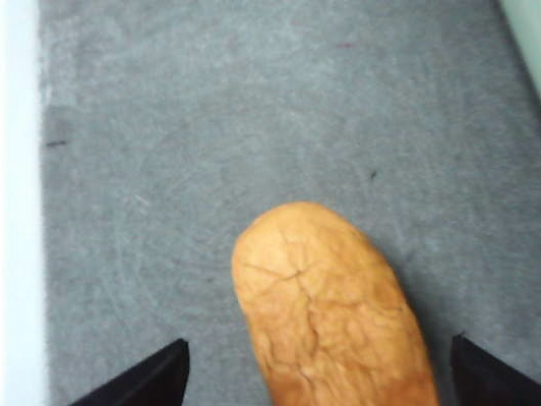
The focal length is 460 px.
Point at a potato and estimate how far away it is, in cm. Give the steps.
Position in the image: (334, 341)
Edges: (263, 373), (416, 320)
Span in pixels = √((416 − 263)² + (373 − 320)²) = 162 px
Physical span ≈ 4.8 cm
Distance from the camera = focal length × physical span / span in pixels = 460 × 4.8 / 162 = 13.6 cm
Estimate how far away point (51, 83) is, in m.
0.218
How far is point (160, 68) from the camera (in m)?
0.217
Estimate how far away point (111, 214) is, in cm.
19.6
